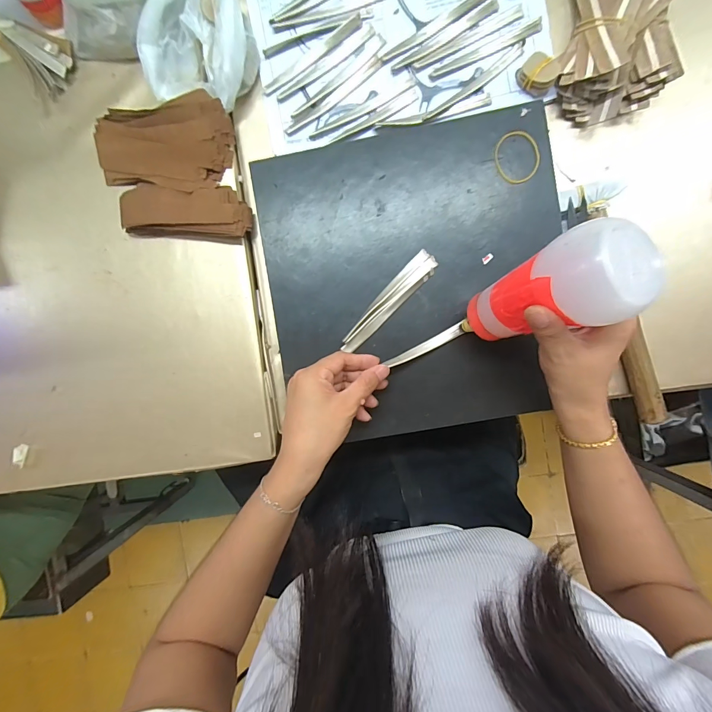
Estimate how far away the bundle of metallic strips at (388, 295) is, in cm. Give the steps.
Endpoints: (340, 349), (433, 256)
True span ~ 13.4 cm
Apparent span = sqrt((433 - 340)**2 + (349 - 256)**2) = 132 px
Focal length ~ 350 px
Distance from the camera = focal length * true span / apparent span = 350 * 13.4 / 132 = 35.5 cm
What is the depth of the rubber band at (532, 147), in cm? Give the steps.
Endpoints: (517, 130), (517, 185)
True span ~ 5.5 cm
Apparent span = 185 - 130 = 55 px
Distance from the camera = focal length * true span / apparent span = 350 * 5.5 / 55 = 35.0 cm
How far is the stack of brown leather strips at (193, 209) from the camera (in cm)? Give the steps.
Endpoints: (120, 211), (252, 214)
True span ~ 14.0 cm
Apparent span = sqrt((252 - 120)**2 + (214 - 211)**2) = 132 px
Distance from the camera = focal length * true span / apparent span = 350 * 14.0 / 132 = 37.1 cm
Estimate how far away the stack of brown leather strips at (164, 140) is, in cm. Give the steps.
Endpoints: (94, 140), (235, 140)
True span ~ 14.7 cm
Apparent span = 235 - 94 = 141 px
Distance from the camera = focal length * true span / apparent span = 350 * 14.7 / 141 = 36.5 cm
